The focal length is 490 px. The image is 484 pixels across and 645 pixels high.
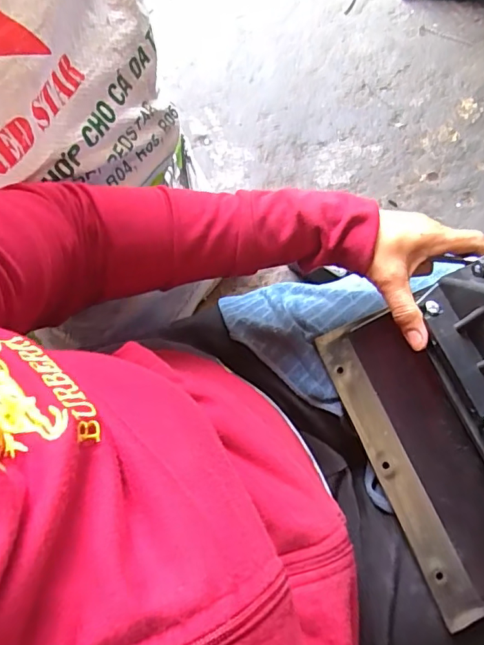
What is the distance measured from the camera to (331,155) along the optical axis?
1.067m

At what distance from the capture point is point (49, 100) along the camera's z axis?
0.375 m

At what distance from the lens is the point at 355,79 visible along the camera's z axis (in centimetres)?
111.6

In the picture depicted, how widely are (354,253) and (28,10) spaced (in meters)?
0.301

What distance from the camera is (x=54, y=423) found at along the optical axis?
195 millimetres

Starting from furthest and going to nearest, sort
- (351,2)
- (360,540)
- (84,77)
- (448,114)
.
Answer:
(351,2) > (448,114) > (360,540) > (84,77)

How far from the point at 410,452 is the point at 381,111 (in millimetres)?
917

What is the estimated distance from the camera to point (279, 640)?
0.670 feet

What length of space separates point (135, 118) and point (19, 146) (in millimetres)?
131

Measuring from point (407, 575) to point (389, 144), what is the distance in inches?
35.64

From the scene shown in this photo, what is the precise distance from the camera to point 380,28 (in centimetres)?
115.4

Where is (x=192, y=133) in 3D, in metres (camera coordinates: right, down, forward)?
(-0.115, -0.443, 1.111)

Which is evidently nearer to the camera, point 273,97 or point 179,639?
point 179,639

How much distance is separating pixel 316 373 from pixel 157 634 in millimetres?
298

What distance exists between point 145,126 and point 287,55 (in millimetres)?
871

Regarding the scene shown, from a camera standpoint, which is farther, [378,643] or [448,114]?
[448,114]

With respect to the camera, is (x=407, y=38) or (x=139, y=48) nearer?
(x=139, y=48)

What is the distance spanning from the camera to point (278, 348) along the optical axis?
46.8 cm

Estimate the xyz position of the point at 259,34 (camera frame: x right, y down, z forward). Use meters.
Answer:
(0.044, -0.766, 1.208)

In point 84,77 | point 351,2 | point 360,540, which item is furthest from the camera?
point 351,2

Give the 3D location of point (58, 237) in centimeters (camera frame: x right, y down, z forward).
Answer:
(-12.1, -5.8, 33.3)

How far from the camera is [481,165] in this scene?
102.1 centimetres

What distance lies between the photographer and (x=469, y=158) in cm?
102.9
